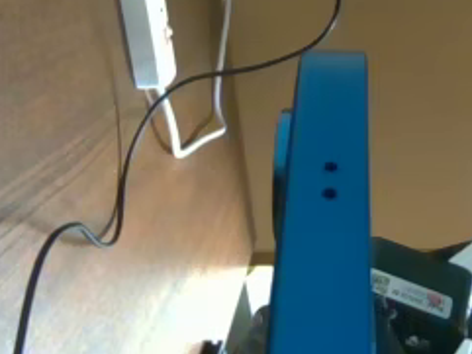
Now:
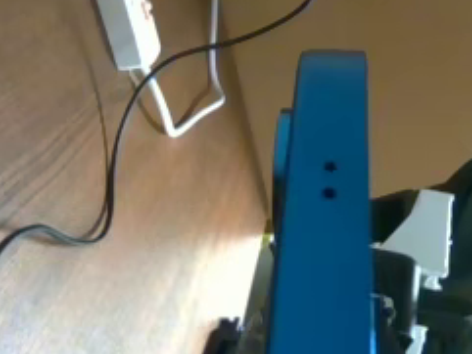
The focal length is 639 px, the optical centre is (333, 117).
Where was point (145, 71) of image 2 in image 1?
[160, 92]
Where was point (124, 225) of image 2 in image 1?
[130, 234]
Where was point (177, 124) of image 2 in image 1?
[182, 145]
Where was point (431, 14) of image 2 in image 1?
[427, 65]
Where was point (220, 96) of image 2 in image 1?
[221, 126]
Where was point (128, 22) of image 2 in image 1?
[150, 44]
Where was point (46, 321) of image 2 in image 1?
[56, 310]
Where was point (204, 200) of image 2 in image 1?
[199, 222]
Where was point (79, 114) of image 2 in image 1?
[101, 123]
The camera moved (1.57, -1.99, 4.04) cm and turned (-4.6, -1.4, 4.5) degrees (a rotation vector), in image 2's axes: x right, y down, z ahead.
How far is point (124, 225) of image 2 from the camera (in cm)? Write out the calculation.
Same point in image 1: (130, 234)
Lens distortion: small
Without the rotation = (130, 234) rotated by (4.6, 1.4, -4.5) degrees = (157, 196)
Parallax in x = 157 - 124 = 33 px
Pixels from centre = 157 - 333 = -176 px
Depth = (focal length * move right - pixels from centre * move ahead) / parallax = (639 * 1.57 - (-176) * 4.04) / 33 = (1003.23 - (-711.04)) / 33 = 1714.27 / 33 = 51.9 cm
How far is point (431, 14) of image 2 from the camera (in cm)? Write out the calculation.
Same point in image 1: (427, 65)
Lens distortion: small
Without the rotation = (427, 65) rotated by (4.6, 1.4, -4.5) degrees = (438, 5)
Parallax in y = 5 - 14 = -9 px, too small to triangulate
Depth by eye ~ 90.1 cm
